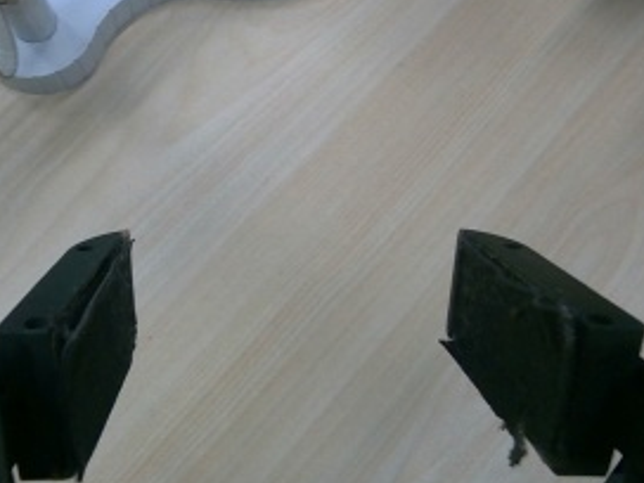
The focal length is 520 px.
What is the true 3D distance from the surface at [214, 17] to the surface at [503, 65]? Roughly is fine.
roughly 15cm
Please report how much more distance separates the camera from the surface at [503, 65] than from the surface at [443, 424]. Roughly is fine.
roughly 4cm
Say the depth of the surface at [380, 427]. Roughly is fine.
roughly 23cm
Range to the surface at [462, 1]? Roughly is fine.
roughly 27cm
